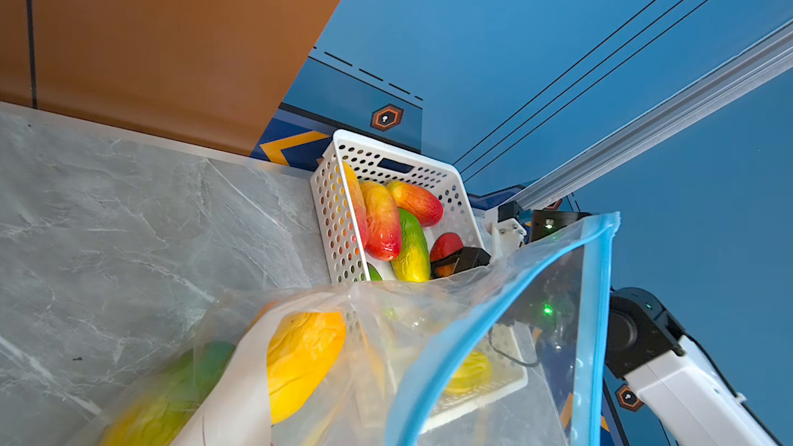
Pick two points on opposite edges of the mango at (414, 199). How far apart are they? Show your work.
True size ≈ 10.4 cm
Opposite edges: (392, 181), (440, 220)
Size in the image = √((440 − 392)² + (220 − 181)²) = 62 px
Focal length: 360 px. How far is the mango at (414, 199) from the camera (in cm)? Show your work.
Distance = focal length × true size ÷ size in the image = 360 × 10.4 ÷ 62 = 60.4 cm
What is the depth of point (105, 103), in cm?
35.7
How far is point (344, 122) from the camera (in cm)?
47.3
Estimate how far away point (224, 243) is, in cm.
39.3
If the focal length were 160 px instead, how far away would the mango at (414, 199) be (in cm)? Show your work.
Distance = focal length × true size ÷ size in the image = 160 × 10.4 ÷ 62 = 26.8 cm
